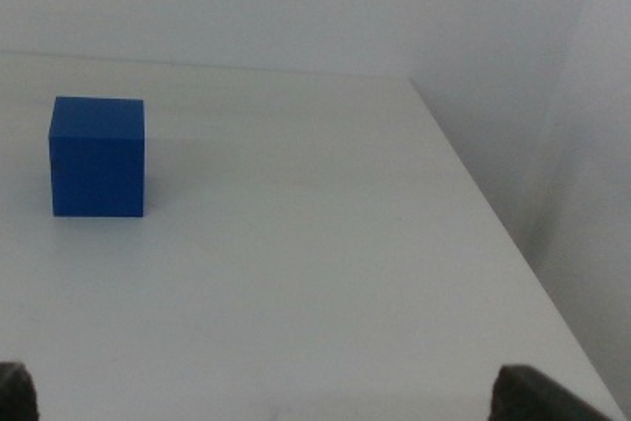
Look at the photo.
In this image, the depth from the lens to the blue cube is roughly 42.1 centimetres.
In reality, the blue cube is 5.1 centimetres wide.
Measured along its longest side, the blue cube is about 7.4 centimetres.
